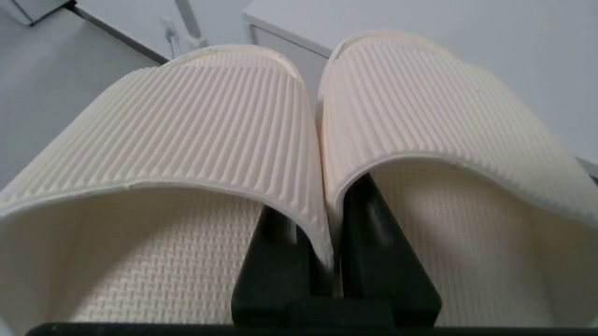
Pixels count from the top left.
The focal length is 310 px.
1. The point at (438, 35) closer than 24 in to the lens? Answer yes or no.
yes
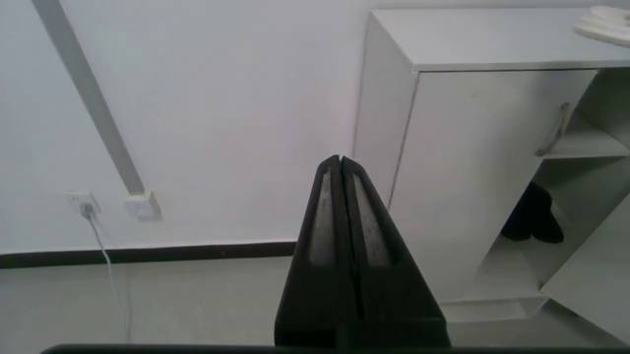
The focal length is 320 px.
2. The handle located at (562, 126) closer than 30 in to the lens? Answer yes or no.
yes
